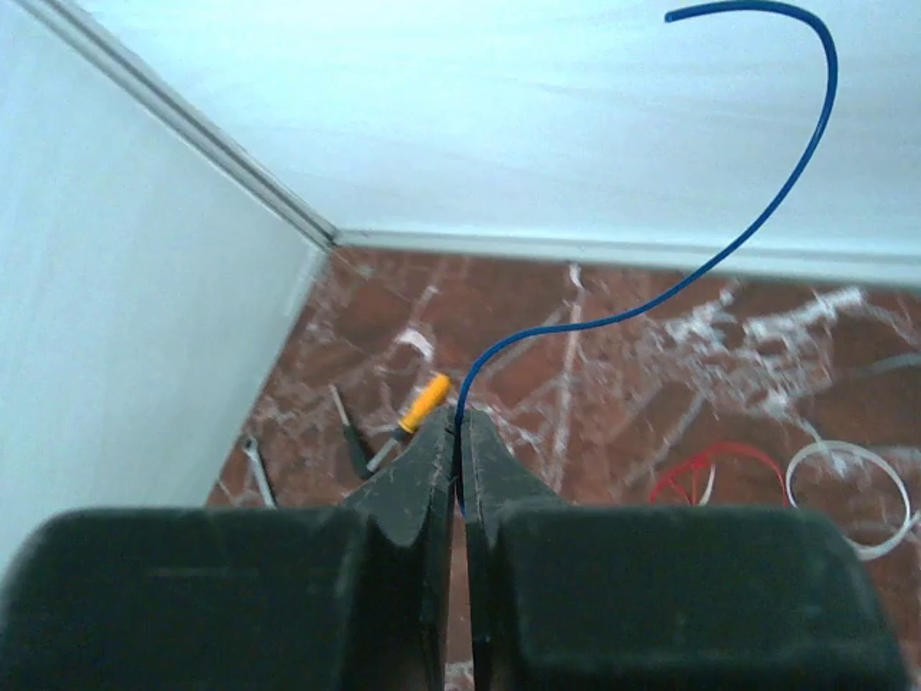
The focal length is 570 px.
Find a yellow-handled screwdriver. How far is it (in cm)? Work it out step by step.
Position in the image: (433, 395)
Edges: (367, 468), (448, 378)
Size in pixels = √((448 − 367)² + (468 − 378)²) = 121 px
Real size ≈ 13.3 cm
Depth = focal length × real size ÷ size in pixels = 570 × 13.3 ÷ 121 = 62.7 cm
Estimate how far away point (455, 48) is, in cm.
41.6
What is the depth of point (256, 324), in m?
0.830
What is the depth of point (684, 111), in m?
0.391
